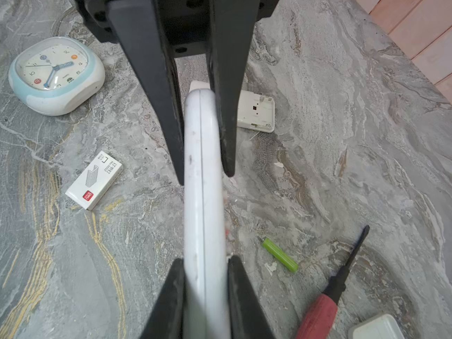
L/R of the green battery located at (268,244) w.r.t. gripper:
right
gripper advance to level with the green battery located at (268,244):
11.9 centimeters
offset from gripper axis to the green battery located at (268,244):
7.4 centimeters to the right, 13.0 centimeters down
